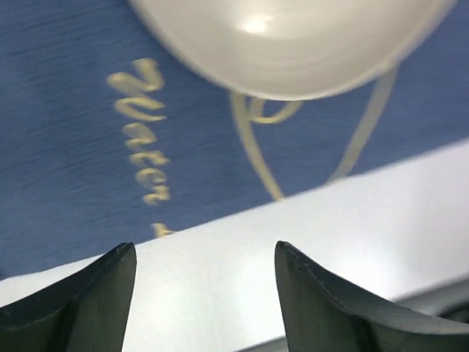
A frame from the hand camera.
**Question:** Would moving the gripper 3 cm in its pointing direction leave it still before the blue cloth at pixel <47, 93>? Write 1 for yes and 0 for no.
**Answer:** 1

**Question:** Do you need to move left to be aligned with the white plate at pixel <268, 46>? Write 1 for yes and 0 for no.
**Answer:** 0

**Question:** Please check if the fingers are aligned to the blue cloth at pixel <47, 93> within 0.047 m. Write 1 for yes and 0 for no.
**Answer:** 0

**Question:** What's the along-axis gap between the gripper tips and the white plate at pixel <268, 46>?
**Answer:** 11.3 cm.

